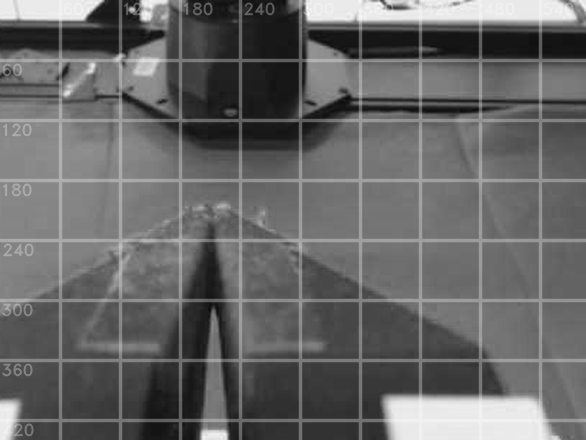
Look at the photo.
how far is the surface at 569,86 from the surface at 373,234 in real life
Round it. 0.34 meters
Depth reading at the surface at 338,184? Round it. 0.75 meters
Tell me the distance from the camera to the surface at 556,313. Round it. 0.63 meters
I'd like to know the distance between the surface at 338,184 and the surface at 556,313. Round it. 0.20 meters
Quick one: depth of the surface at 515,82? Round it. 0.92 meters
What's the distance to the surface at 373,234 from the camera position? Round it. 0.69 meters
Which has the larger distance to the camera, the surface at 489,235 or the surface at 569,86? The surface at 569,86
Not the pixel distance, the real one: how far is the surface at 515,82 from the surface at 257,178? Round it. 0.32 meters
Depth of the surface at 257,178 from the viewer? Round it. 0.75 meters
